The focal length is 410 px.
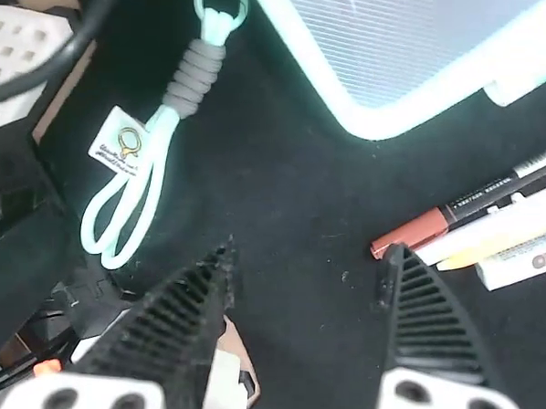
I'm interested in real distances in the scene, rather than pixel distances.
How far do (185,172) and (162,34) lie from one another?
0.218ft

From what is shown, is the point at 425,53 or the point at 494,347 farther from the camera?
the point at 494,347

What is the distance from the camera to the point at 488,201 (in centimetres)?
21.6

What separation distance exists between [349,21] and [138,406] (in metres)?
0.17

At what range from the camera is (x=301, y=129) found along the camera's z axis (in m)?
0.21

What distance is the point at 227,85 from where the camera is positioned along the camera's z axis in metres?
0.20

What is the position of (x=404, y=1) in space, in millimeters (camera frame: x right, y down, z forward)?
(58, -90, 183)

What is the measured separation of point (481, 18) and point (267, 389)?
24.4 centimetres

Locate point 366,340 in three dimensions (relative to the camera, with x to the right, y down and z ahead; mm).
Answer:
(58, 84, 260)

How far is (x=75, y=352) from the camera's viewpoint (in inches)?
10.05

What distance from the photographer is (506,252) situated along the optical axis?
22.1 cm

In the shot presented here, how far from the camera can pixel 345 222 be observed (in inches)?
8.95

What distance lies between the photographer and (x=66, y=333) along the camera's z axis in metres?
0.26

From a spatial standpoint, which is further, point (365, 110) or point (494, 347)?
point (494, 347)

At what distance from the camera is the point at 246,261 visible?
0.24 meters

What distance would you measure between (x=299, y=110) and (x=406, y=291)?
0.399ft
